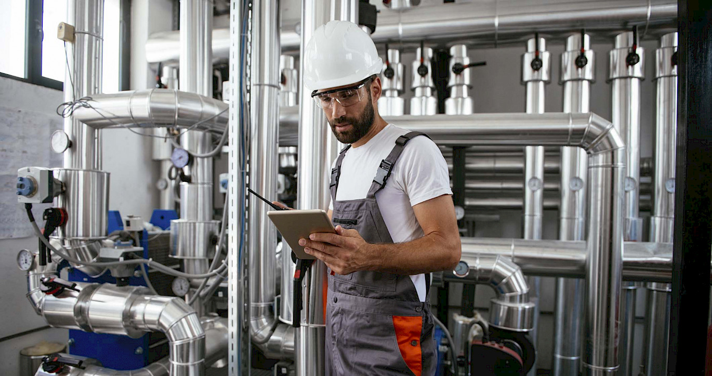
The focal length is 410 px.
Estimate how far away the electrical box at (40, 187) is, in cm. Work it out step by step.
Edge pixels: (16, 186), (64, 186)
Real span: about 18.4 cm
Span in pixels = 64 - 16 = 48 px
Distance from the camera = focal length * real span / span in pixels = 410 * 18.4 / 48 = 157.2 cm
